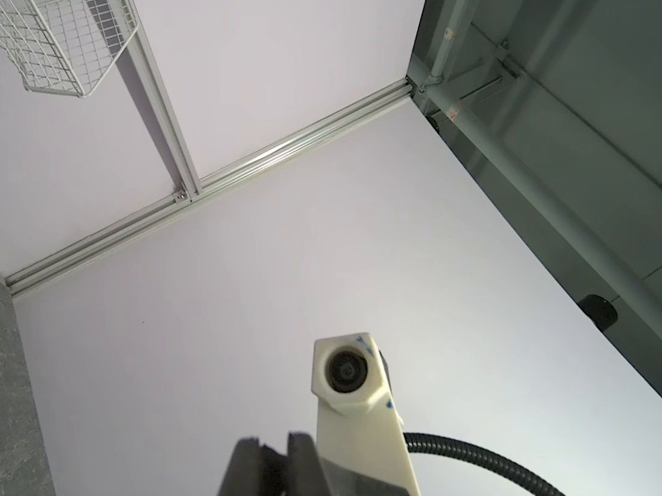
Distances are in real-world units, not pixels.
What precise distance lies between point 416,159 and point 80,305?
760 mm

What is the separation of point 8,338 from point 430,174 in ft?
2.81

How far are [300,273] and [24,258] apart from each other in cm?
53.5

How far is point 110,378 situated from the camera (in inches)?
26.89

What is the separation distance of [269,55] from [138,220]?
40.4 centimetres

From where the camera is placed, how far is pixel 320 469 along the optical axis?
0.08 metres

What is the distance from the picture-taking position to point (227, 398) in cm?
70.3

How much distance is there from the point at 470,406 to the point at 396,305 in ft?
0.64

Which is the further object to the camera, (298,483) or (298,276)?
(298,276)

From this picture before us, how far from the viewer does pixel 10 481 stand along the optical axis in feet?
1.56

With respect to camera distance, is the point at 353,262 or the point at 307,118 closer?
the point at 353,262

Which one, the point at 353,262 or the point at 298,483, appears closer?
the point at 298,483

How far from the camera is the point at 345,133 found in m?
0.94

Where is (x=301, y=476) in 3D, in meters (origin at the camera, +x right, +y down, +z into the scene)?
(-0.006, 0.041, 0.079)

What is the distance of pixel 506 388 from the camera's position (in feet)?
2.53

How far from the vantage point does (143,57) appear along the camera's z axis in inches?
20.42

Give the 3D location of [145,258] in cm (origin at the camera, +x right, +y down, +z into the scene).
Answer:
(-37.9, 2.1, 78.2)

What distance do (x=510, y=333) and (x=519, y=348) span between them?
1.07 inches

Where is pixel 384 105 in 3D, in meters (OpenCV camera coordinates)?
(0.119, -0.312, 0.970)

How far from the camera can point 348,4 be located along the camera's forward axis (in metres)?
0.71

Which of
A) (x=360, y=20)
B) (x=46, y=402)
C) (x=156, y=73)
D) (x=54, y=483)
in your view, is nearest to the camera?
(x=156, y=73)

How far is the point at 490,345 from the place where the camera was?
0.80 m

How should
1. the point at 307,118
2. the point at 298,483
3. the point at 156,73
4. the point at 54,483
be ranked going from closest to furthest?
the point at 298,483
the point at 156,73
the point at 54,483
the point at 307,118
